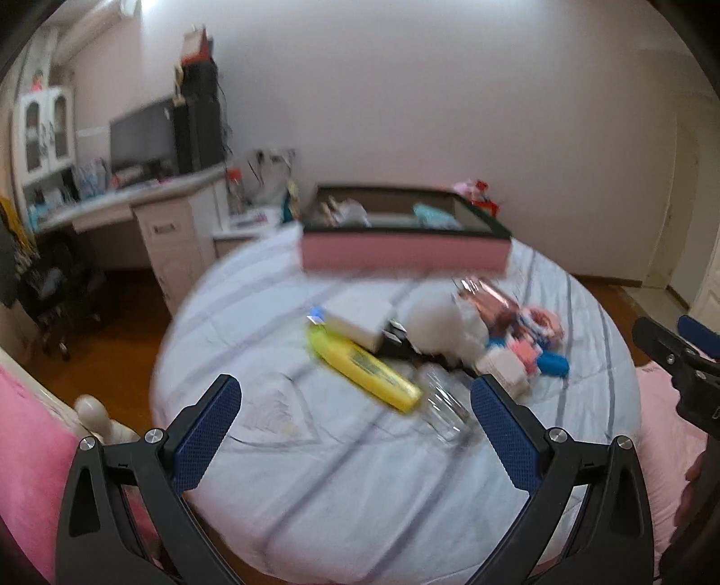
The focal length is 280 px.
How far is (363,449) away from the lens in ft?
0.503

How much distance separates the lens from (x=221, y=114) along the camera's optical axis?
113.6 cm

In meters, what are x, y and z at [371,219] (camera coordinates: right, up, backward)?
(0.034, 0.140, -0.493)

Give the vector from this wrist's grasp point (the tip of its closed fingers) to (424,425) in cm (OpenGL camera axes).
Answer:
(4.8, -5.1, -3.7)

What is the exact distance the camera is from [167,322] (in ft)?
4.189

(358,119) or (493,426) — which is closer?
(493,426)

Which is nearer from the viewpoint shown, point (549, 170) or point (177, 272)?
point (177, 272)

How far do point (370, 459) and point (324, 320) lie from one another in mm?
117

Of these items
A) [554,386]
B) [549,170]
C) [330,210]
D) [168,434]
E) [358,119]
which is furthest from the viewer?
[549,170]

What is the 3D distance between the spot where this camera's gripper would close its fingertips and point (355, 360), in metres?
0.074

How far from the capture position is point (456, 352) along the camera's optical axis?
0.664 feet

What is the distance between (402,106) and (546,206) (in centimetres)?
113.9

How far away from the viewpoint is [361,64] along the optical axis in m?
1.031

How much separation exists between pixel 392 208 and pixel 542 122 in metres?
1.527

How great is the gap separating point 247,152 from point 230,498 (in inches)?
60.76

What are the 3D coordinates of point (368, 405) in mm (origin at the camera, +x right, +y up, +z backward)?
(10, -76, -182)

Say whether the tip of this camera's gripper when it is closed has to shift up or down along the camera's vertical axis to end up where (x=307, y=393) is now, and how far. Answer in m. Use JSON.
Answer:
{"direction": "down", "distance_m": 0.035}

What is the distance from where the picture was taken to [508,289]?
30.9 centimetres

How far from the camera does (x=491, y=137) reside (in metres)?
1.236

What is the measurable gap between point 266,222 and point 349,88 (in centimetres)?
80.7

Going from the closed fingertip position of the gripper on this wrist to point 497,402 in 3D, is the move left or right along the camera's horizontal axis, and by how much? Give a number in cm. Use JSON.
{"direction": "right", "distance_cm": 5.2}

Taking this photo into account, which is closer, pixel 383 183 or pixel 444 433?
pixel 444 433

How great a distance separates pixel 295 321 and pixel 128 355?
4.542 feet

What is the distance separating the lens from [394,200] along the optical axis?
0.514 m

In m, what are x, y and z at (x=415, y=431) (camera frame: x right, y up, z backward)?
(0.040, -0.088, -0.164)

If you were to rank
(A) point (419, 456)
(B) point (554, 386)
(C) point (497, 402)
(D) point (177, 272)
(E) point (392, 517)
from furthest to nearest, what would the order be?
(D) point (177, 272) → (B) point (554, 386) → (A) point (419, 456) → (E) point (392, 517) → (C) point (497, 402)

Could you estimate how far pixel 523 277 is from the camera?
1.101ft
